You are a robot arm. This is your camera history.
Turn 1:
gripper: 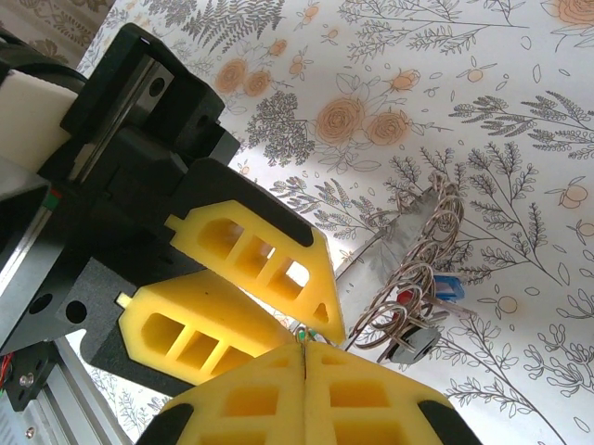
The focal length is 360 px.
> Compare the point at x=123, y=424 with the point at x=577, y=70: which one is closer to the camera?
point at x=577, y=70
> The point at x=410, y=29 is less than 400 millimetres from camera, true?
yes
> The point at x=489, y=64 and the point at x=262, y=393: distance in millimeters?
252
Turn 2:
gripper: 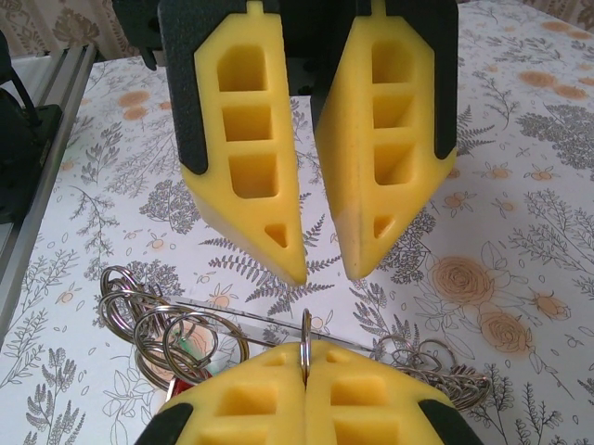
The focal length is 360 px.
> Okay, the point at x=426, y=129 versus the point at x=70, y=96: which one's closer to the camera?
point at x=426, y=129
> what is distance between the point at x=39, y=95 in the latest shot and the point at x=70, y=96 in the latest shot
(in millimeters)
46
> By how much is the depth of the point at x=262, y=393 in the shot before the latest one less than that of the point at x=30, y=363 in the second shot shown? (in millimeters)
155
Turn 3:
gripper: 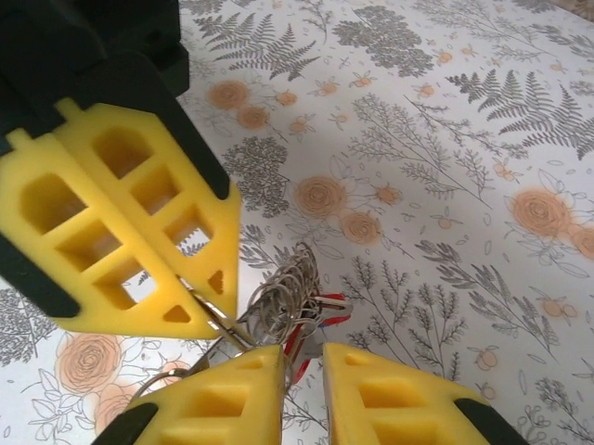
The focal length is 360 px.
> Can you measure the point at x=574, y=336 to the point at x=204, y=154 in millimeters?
264
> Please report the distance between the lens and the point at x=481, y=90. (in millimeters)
352
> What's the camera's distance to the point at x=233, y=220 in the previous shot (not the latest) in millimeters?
82
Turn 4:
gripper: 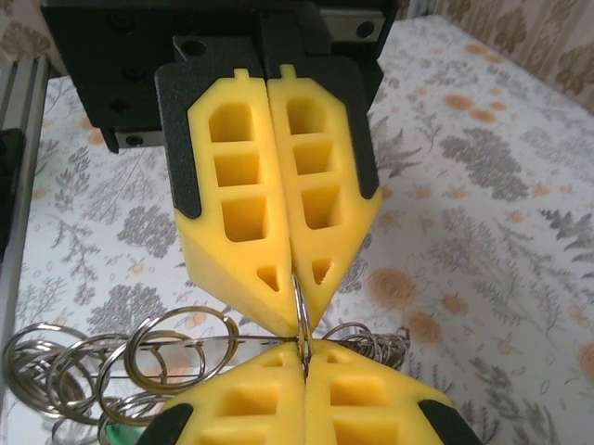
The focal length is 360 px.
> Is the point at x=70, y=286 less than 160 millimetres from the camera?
no
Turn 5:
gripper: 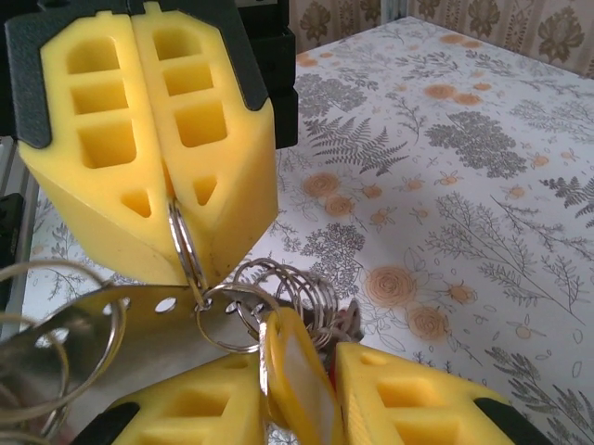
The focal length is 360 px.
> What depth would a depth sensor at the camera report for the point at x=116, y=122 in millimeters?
73
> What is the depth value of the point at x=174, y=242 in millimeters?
66
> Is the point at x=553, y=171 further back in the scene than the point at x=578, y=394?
yes
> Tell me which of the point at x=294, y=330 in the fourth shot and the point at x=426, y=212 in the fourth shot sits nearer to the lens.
point at x=294, y=330 in the fourth shot
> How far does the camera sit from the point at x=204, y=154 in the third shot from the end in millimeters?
93
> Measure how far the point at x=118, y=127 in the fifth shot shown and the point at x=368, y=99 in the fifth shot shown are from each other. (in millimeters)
483
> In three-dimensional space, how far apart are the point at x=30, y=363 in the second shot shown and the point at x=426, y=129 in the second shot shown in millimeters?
269
